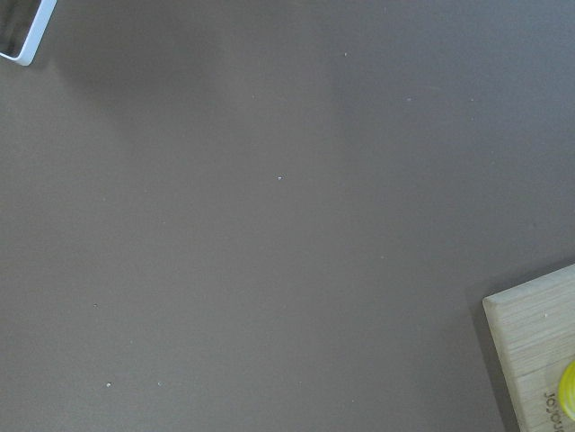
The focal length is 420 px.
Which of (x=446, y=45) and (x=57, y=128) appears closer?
(x=57, y=128)

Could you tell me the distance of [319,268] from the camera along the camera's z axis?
0.33 meters

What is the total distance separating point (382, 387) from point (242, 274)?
146 millimetres

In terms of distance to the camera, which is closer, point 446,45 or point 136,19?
point 136,19

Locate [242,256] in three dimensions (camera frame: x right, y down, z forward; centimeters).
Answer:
(-3.5, 2.9, 32.2)

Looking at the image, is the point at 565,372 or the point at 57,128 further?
the point at 565,372

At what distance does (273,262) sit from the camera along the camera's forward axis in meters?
0.32

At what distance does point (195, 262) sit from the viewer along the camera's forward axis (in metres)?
0.32

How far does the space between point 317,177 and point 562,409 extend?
0.27 m

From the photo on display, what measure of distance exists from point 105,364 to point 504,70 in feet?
1.26

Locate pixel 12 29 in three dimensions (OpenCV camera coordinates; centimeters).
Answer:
(-19.7, -13.5, 29.6)

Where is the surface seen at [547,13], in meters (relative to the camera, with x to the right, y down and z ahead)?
(0.207, -0.163, 0.331)

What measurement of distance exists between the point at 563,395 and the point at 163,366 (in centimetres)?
31.1

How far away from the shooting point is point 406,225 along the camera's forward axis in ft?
1.09

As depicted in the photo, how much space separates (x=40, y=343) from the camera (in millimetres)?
313

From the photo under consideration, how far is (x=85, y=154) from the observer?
0.31m

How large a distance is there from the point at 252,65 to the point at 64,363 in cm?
26.6

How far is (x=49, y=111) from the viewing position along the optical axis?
0.30 metres

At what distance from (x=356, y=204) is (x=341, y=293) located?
7.1 centimetres

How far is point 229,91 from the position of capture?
1.029 ft

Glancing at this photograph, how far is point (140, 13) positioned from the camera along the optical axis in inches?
12.02
